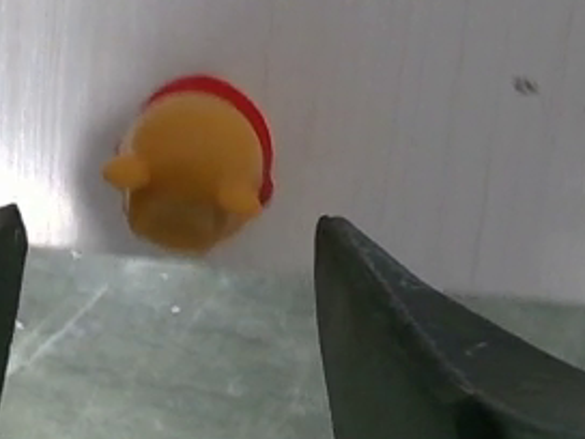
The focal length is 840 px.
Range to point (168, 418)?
about 25.9 cm
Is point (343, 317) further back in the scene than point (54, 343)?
no
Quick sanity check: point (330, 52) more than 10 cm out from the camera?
yes
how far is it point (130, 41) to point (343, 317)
about 7.6 cm
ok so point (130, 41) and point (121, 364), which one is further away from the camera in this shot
point (121, 364)
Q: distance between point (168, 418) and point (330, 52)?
about 13.9 cm
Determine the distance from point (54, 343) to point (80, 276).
about 2.3 cm
